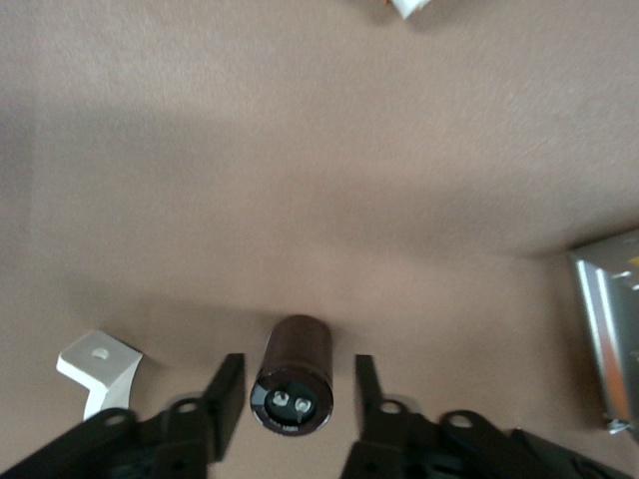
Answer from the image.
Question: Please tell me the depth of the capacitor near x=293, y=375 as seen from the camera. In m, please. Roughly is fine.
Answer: roughly 0.13 m

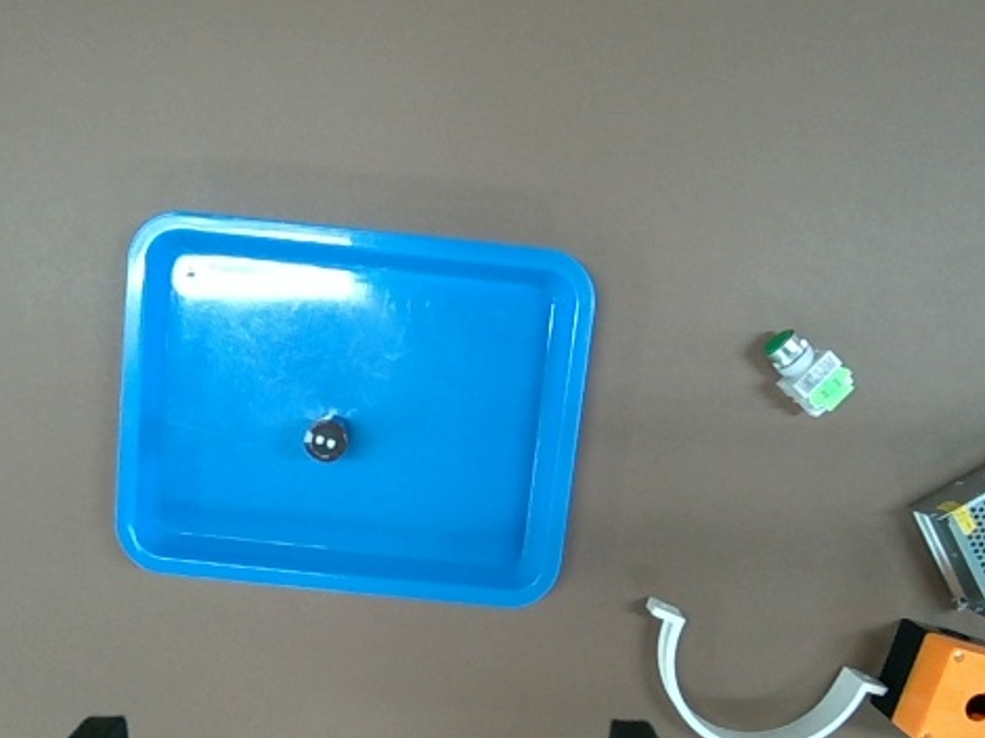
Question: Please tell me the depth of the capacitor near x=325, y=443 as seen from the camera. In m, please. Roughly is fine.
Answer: roughly 0.57 m

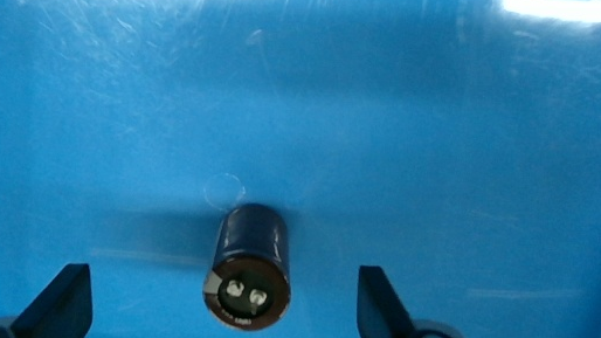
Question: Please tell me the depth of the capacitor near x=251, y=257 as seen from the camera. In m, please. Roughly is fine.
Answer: roughly 0.15 m

